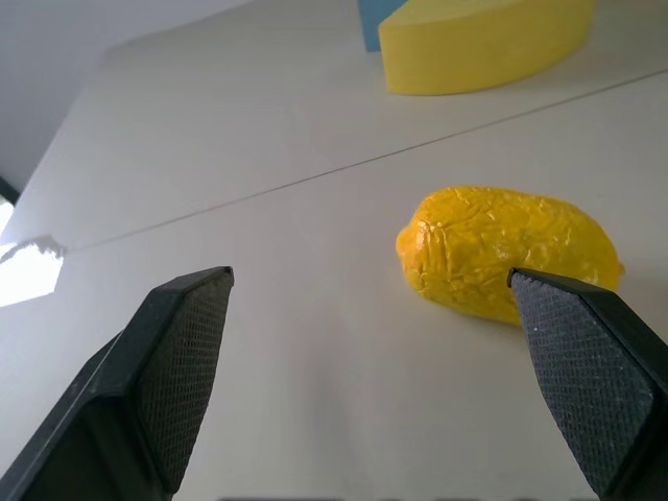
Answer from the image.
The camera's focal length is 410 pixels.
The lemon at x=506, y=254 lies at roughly 14 centimetres from the camera.
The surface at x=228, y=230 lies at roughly 26 centimetres from the camera.
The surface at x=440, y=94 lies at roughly 31 centimetres from the camera.
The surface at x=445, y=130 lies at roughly 28 centimetres from the camera.
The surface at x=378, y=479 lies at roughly 14 centimetres from the camera.
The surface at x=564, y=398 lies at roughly 8 centimetres from the camera.
